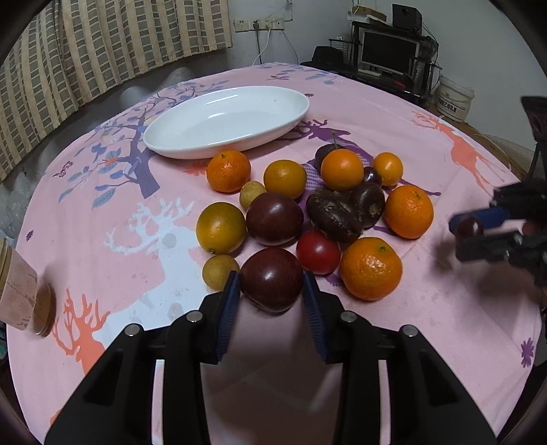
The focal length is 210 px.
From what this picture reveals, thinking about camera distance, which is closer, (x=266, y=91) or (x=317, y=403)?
(x=317, y=403)

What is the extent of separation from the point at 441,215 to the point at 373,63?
1.559m

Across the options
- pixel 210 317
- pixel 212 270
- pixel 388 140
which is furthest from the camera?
pixel 388 140

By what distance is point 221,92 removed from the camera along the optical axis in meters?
0.356

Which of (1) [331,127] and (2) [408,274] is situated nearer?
(2) [408,274]

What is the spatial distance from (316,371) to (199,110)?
16.48 inches

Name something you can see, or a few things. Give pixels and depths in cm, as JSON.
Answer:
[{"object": "dark plum", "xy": [271, 278], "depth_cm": 11.0}]

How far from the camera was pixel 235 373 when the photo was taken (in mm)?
104

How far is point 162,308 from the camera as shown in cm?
13.1

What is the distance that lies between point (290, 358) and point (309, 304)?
4.2cm

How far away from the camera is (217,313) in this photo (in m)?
0.082

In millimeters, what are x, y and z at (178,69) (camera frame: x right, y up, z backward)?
(-466, 790, -775)

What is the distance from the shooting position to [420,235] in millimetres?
145

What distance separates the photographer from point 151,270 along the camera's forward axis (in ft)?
0.497

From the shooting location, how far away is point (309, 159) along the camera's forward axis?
0.228 metres

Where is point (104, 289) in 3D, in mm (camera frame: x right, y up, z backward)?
(-148, -57, -138)

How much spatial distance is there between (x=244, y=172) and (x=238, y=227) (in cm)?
7.0

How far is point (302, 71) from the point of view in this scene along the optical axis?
20.28 inches
